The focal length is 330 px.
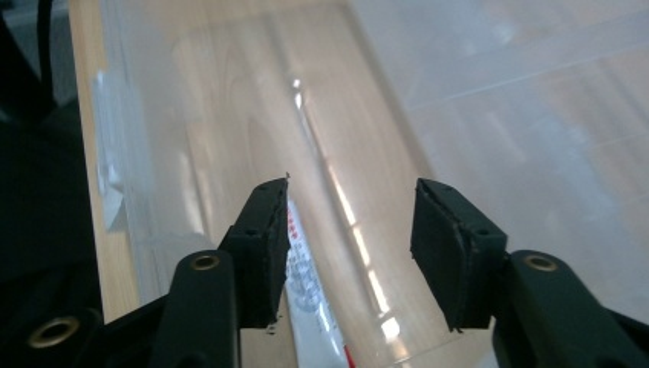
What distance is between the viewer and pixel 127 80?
0.167 meters

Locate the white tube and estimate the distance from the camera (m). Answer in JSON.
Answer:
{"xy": [306, 295], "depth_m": 0.215}

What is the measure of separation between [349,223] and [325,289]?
48 millimetres

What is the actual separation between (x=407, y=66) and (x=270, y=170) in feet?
0.492

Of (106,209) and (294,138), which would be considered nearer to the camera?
(106,209)

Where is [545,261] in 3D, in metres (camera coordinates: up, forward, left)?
(-0.016, 0.068, -0.046)

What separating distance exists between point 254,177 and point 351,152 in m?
0.075

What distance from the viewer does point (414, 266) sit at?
0.228m

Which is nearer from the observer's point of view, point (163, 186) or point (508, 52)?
point (163, 186)

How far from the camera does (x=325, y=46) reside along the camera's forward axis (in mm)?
291

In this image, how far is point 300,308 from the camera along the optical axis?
213 millimetres

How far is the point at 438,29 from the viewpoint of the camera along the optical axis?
30.0 centimetres

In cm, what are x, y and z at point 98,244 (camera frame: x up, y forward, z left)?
(-4.0, 22.4, 15.2)

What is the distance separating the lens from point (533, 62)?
11.50 inches

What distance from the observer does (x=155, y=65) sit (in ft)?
0.905

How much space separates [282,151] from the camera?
25.4 centimetres

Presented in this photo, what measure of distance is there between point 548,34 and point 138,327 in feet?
1.250

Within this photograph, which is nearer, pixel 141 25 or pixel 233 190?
pixel 233 190
